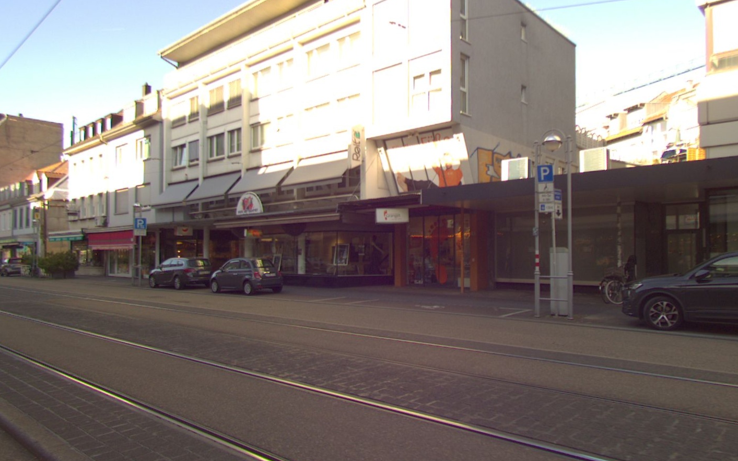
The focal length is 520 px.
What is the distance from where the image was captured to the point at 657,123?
44.6 metres

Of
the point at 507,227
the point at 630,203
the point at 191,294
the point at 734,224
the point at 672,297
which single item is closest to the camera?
the point at 672,297

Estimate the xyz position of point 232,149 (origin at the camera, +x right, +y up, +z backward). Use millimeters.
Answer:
(-7774, 4483, -30130)

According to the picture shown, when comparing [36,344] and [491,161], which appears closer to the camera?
[36,344]

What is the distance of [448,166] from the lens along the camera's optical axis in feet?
68.4

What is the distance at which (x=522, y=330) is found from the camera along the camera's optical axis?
10.6m

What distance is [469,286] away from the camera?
21.3m

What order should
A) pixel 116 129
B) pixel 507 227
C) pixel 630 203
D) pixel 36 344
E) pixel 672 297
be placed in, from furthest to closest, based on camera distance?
pixel 116 129 → pixel 507 227 → pixel 630 203 → pixel 672 297 → pixel 36 344

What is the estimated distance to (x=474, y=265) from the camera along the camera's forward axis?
20565mm

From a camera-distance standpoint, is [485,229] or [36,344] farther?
[485,229]

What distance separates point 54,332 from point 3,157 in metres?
72.7

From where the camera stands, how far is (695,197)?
16.5 meters

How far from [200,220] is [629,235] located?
23.5 meters

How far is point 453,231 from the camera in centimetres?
2633

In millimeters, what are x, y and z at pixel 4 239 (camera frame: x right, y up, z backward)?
(-41787, -1011, -60920)

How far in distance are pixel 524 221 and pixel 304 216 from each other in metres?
9.12

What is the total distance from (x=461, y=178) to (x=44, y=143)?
7111 centimetres

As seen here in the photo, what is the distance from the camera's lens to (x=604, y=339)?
948 centimetres

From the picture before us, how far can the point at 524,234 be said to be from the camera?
19960mm

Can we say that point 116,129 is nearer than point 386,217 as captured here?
No

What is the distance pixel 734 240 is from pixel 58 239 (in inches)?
1828

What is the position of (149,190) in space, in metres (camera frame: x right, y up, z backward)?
(-14.97, 2.63, -36.05)

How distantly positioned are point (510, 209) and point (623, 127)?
36.9 meters
